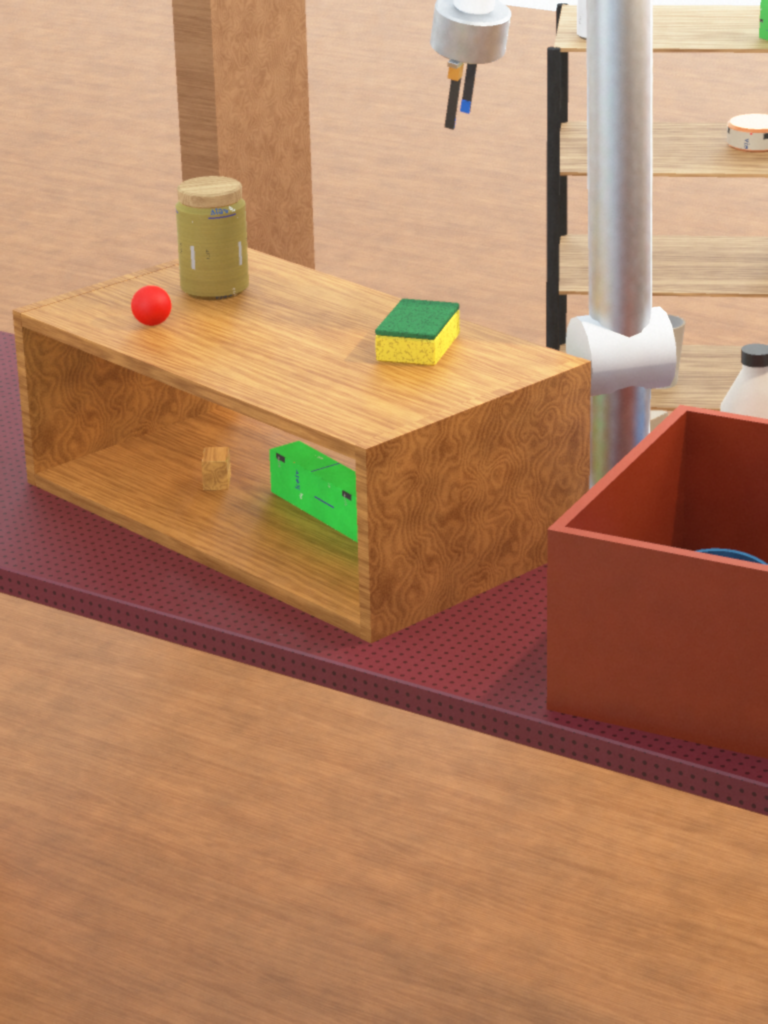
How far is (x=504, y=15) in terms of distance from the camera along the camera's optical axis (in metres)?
2.813

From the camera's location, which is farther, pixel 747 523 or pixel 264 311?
pixel 264 311

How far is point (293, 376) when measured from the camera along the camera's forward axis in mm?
2384

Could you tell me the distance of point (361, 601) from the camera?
229.1 centimetres

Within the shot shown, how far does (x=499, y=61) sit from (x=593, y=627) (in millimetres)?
5014

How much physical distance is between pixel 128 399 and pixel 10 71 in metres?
4.490

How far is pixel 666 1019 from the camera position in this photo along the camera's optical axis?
2.963 metres

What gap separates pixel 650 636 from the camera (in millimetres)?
2103

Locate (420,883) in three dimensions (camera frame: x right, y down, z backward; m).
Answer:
(0.046, 0.472, -3.238)

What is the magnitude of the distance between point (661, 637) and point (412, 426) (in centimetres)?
31.8

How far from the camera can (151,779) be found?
349.0 cm

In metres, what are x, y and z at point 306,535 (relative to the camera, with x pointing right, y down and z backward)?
(-0.075, 0.023, -2.480)

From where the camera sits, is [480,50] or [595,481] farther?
[480,50]

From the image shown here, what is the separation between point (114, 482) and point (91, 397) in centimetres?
10.5

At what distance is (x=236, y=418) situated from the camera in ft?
9.043

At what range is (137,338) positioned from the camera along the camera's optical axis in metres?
2.486
